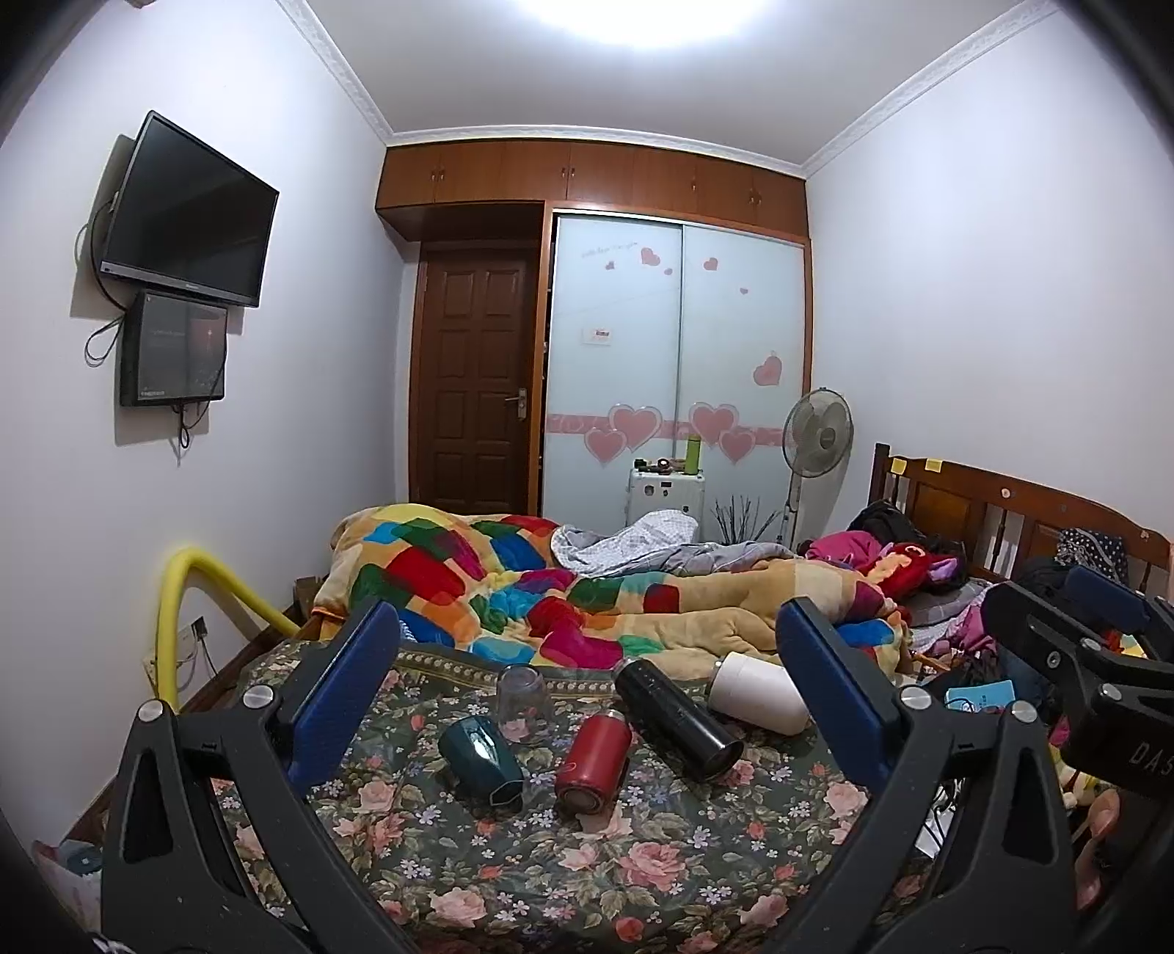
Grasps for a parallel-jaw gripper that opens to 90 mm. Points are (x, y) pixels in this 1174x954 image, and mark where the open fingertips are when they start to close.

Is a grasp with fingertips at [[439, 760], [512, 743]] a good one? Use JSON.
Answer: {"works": true}

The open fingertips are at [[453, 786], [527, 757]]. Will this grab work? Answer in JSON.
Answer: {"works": true}

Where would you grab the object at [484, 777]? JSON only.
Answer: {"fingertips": [[442, 767], [513, 738]]}

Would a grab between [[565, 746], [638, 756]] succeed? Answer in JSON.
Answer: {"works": true}

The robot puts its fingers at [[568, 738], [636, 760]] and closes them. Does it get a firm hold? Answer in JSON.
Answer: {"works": true}

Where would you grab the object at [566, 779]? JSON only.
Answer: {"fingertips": [[561, 758], [631, 774]]}

